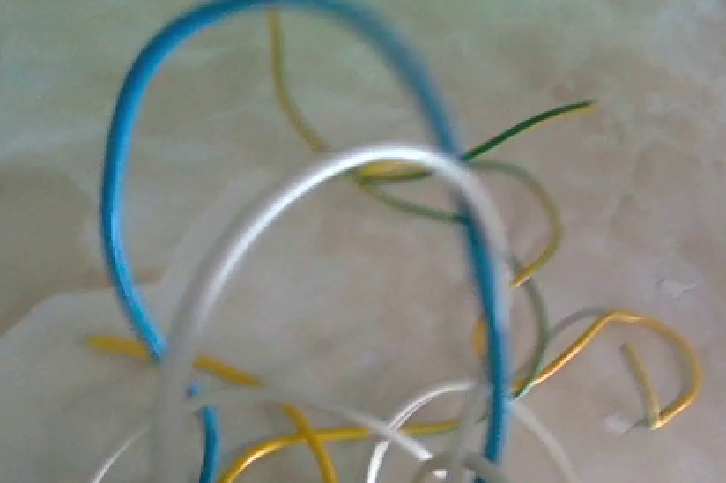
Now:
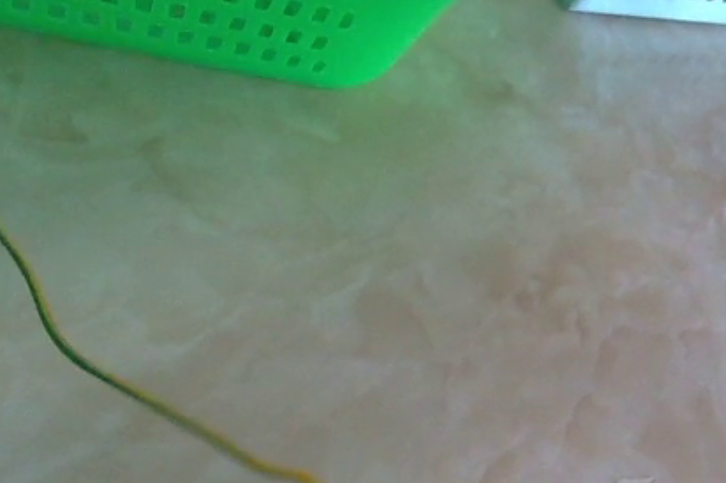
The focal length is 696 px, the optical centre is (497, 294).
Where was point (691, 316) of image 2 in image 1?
[721, 147]
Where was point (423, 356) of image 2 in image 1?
[465, 122]
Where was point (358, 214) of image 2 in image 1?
out of view
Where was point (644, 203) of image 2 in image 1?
[671, 36]
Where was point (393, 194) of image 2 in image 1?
out of view
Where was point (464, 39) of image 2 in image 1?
out of view
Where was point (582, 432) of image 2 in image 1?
[626, 228]
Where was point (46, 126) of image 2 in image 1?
out of view
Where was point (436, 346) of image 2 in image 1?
[477, 115]
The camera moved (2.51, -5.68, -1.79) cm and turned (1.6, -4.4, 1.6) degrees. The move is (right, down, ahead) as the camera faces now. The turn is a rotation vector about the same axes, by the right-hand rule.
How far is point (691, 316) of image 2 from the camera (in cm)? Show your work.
In image 1: (721, 147)
Lens distortion: small
Corrected for the turn = (721, 147) rotated by (-1.6, 4.4, -1.6) degrees = (776, 156)
Parallax in y = 156 - 316 = -160 px
Pixels from centre = 156 - 294 = -138 px
Depth = (focal length * move down - pixels from centre * move ahead) / parallax = (696 * (-5.68) - (-138) * (-1.79)) / (-160) = (-3953.28 - 247.02) / (-160) = -4200.3 / (-160) = 26.3 cm
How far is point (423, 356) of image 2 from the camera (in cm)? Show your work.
In image 1: (465, 122)
Lens distortion: small
Corrected for the turn = (465, 122) rotated by (-1.6, 4.4, -1.6) degrees = (514, 143)
Parallax in y = 143 - 356 = -213 px
Pixels from centre = 143 - 294 = -151 px
Depth = (focal length * move down - pixels from centre * move ahead) / parallax = (696 * (-5.68) - (-151) * (-1.79)) / (-213) = (-3953.28 - 270.29) / (-213) = -4223.57 / (-213) = 19.8 cm
